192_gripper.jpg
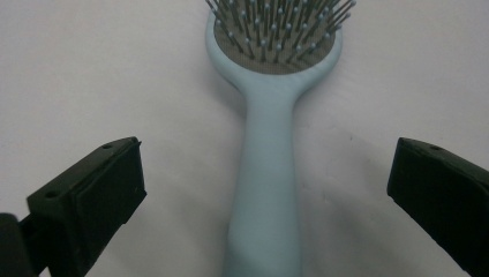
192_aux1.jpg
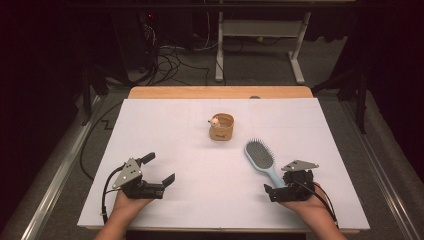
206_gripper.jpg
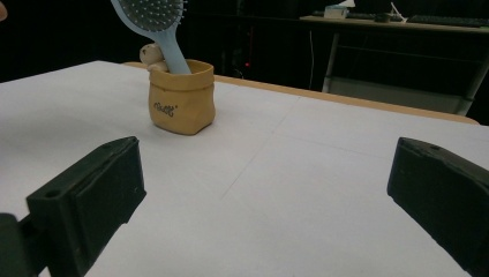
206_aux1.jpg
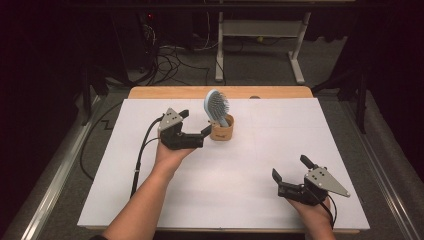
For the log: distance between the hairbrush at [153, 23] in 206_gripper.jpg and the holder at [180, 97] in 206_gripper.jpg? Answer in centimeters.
Approximately 8.0cm.
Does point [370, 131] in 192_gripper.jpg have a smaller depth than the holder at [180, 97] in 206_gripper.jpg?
Yes.
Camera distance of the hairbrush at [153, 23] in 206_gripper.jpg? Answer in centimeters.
Approximately 25.6cm.
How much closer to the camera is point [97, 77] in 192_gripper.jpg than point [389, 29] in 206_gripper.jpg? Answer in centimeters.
80.4cm.
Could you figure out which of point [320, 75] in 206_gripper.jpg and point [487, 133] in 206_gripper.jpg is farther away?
Point [320, 75] in 206_gripper.jpg.
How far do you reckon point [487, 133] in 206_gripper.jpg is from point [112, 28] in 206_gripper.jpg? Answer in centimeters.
Approximately 153.2cm.
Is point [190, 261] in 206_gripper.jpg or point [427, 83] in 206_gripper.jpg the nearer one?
Point [190, 261] in 206_gripper.jpg.
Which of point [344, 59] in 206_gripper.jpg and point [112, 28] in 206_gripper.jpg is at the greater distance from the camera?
Point [344, 59] in 206_gripper.jpg.
